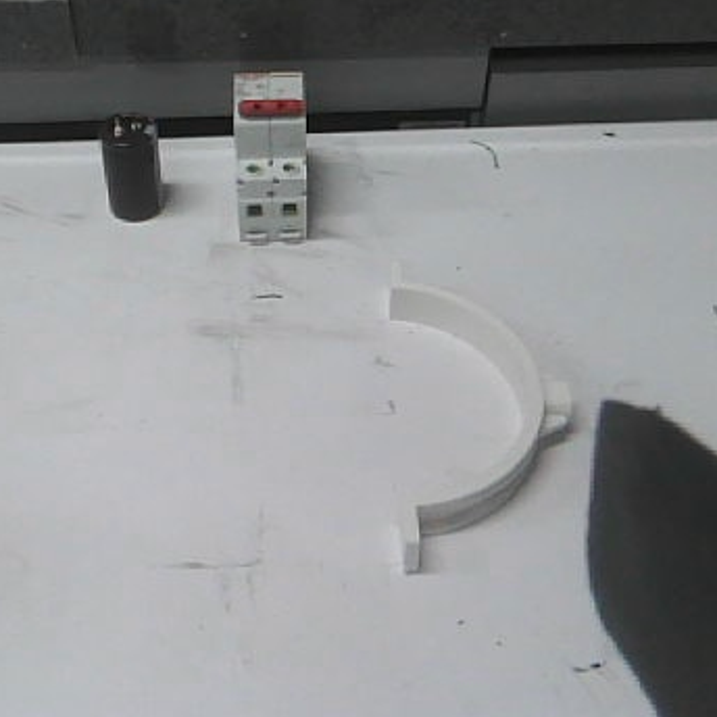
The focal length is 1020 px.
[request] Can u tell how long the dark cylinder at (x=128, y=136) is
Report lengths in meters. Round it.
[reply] Around 0.06 m.
